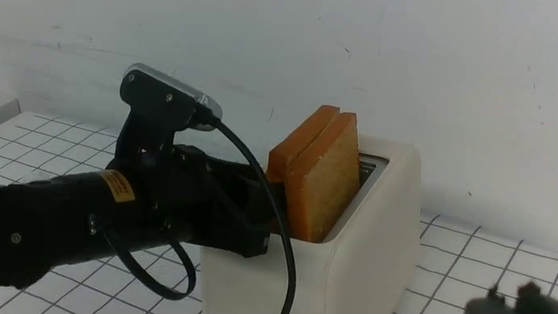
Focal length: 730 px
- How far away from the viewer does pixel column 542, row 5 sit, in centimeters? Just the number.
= 70.6
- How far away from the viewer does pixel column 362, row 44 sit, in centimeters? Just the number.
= 82.5
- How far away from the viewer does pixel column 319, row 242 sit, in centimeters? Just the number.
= 57.8
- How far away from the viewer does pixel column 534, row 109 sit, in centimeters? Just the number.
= 75.9
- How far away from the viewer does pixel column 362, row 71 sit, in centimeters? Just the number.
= 84.3
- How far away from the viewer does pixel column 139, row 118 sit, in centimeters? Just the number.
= 50.0
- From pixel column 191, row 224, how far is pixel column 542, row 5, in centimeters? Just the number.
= 40.4
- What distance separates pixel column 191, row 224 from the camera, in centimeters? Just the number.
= 51.6
